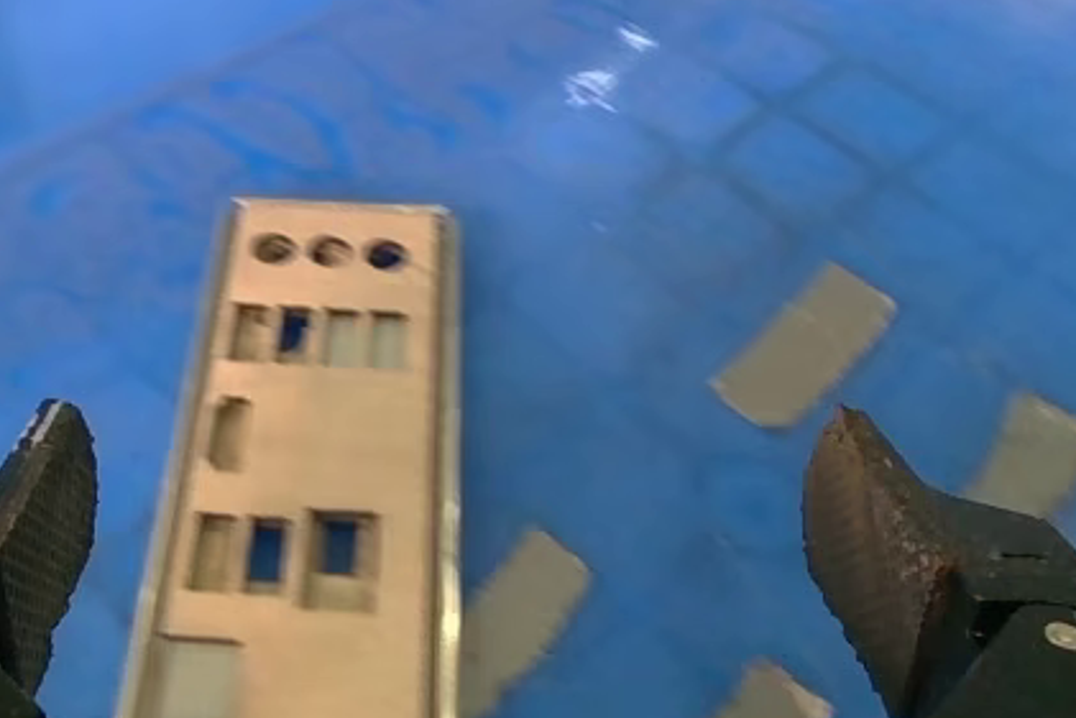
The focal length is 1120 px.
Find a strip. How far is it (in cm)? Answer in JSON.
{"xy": [811, 343], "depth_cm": 21.4}
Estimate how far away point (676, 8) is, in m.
0.283
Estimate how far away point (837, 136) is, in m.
0.252
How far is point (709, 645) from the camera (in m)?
0.177
